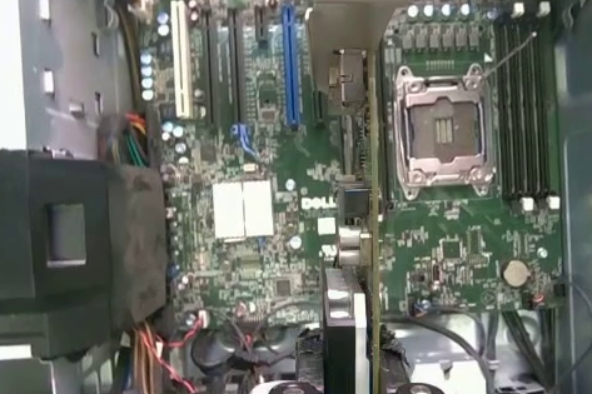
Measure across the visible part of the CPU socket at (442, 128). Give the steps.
Real size ≈ 8.2 cm
Edge pixels: (440, 78), (446, 184)
Size in the image = √((446 - 440)² + (184 - 78)²) = 106 px
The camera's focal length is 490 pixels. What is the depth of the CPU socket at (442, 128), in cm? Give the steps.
Distance from the camera = focal length × real size / size in the image = 490 × 8.2 / 106 = 37.9 cm
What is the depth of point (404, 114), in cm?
37.9
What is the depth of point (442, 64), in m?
0.382
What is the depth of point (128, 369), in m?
0.308
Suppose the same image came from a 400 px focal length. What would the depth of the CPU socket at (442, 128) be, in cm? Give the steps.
Distance from the camera = focal length × real size / size in the image = 400 × 8.2 / 106 = 30.9 cm
